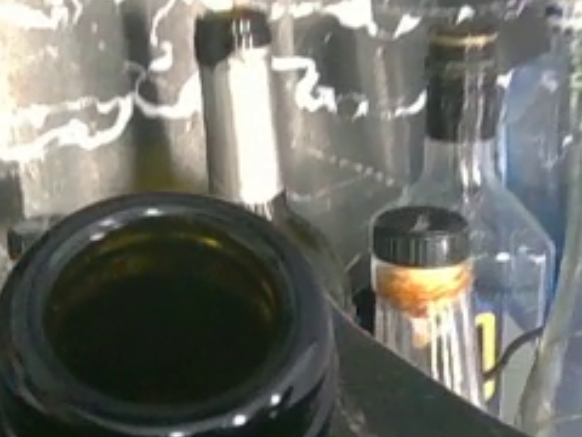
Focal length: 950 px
1. If a cord tied at the lens exactly reached the black cap at (x=411, y=236), would it be too short for the dark bottle at (x=195, y=341)? Answer in JSON.
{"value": "no"}
2. If the two objects were actually the same size, which would look bigger in the image, the black cap at (x=411, y=236) or the dark bottle at (x=195, y=341)? Answer in JSON.
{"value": "the dark bottle"}
3. Would a coin placed midway between the black cap at (x=411, y=236) and the dark bottle at (x=195, y=341) be on the right of the dark bottle at (x=195, y=341) in the photo? Answer in JSON.
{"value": "yes"}
4. Suppose a robot labels objects in order along a horizontal pass, and the dark bottle at (x=195, y=341) gets a later label than the black cap at (x=411, y=236). Did it start at the left or right? Answer in JSON.
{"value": "right"}
